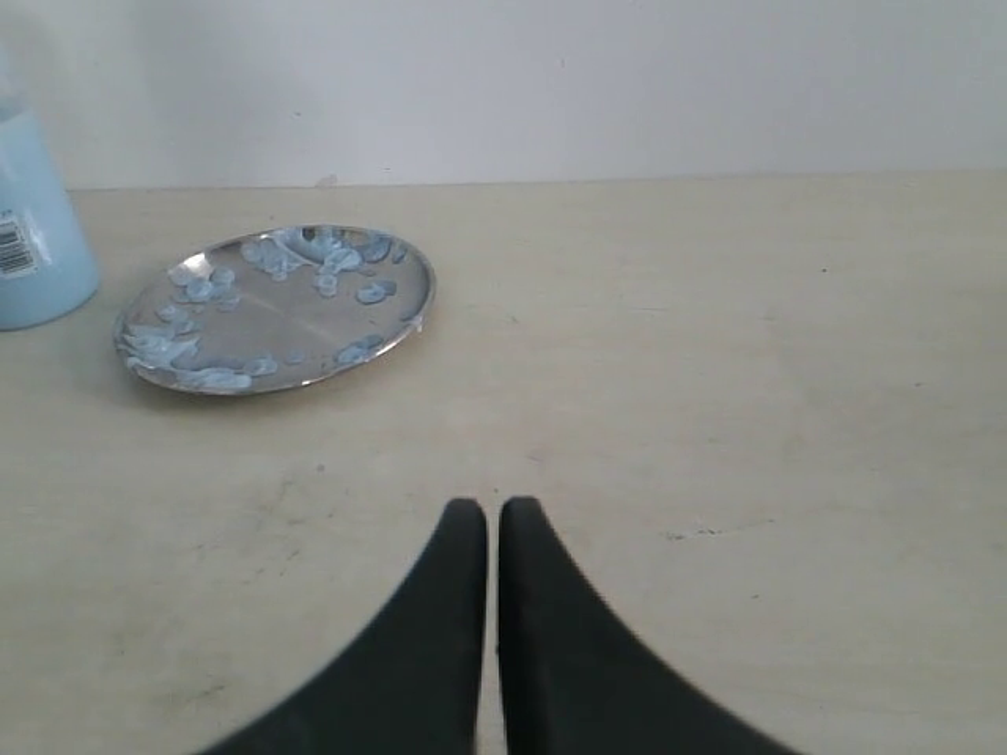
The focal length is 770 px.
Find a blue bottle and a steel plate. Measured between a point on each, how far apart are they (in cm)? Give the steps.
Blue bottle: pixel (35, 236), depth ≈ 49.4 cm
Steel plate: pixel (277, 309), depth ≈ 51.3 cm
Gap across the image ≈ 15.3 cm
Depth gap = 51.3 - 49.4 = 1.9 cm
Distance = √(gap across the image² + depth gap²) = √(15.3² + 1.9²) = 15.4 cm
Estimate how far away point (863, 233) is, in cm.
55.5
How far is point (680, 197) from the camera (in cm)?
62.4
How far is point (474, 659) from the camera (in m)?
0.08
